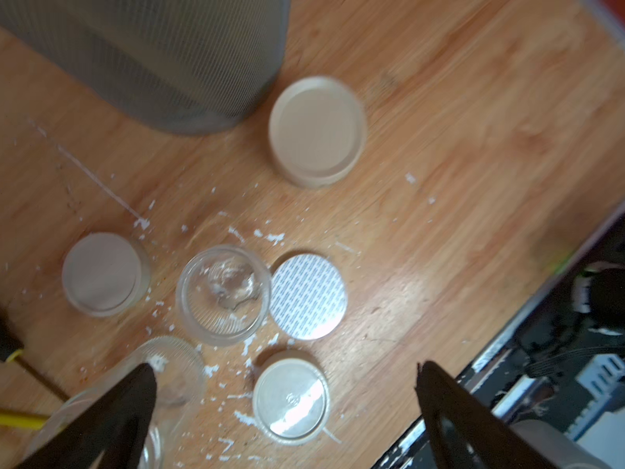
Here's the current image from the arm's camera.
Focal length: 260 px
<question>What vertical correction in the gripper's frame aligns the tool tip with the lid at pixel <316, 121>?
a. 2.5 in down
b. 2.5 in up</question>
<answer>b. 2.5 in up</answer>
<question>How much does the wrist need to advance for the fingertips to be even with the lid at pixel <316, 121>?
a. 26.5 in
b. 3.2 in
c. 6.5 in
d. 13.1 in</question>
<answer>c. 6.5 in</answer>
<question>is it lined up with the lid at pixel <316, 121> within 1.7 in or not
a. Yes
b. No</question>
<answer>b. No</answer>
